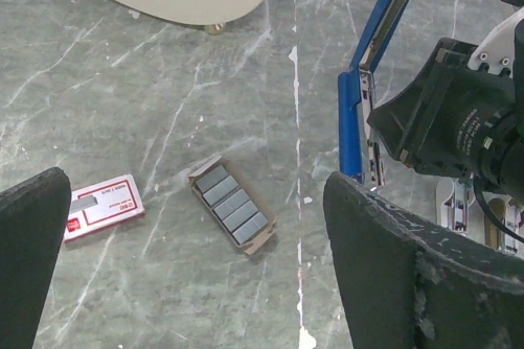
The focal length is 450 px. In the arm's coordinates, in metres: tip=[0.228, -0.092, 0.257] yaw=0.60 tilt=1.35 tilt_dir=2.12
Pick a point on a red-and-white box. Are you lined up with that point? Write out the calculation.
Red-and-white box: at (105, 204)
Going straight down, the gripper lands at: (129, 278)
Error right in the image ~ -0.026 m
Error up in the image ~ 0.056 m
Image right, in the arm's axes = (cos(yaw), sin(yaw)) = (cos(0.60), sin(0.60)) = (0.825, 0.565)
Image up, in the arm's axes = (-sin(yaw), cos(yaw)) = (-0.565, 0.825)
Move = error right * image right + error up * image up = -0.026 * (0.825, 0.565) + 0.056 * (-0.565, 0.825) = (-0.053, 0.032) m
New position = tip + move = (0.228, -0.092) + (-0.053, 0.032) = (0.175, -0.060) m
Distance to move = sqrt((-0.053)**2 + 0.032**2) = 0.062 m
Lined up (within 0.02 m)? 0.062 >= 0.02, so no
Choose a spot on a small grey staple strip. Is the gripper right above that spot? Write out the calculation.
Small grey staple strip: at (228, 185)
Going straight down, the gripper lands at: (129, 278)
Error right in the image ~ 0.081 m
Error up in the image ~ 0.085 m
Image right, in the arm's axes = (cos(yaw), sin(yaw)) = (cos(0.60), sin(0.60)) = (0.825, 0.565)
Image up, in the arm's axes = (-sin(yaw), cos(yaw)) = (-0.565, 0.825)
Move = error right * image right + error up * image up = 0.081 * (0.825, 0.565) + 0.085 * (-0.565, 0.825) = (0.019, 0.116) m
New position = tip + move = (0.228, -0.092) + (0.019, 0.116) = (0.247, 0.024) m
Distance to move = sqrt(0.019**2 + 0.116**2) = 0.118 m
Lined up (within 0.02 m)? 0.118 >= 0.02, so no
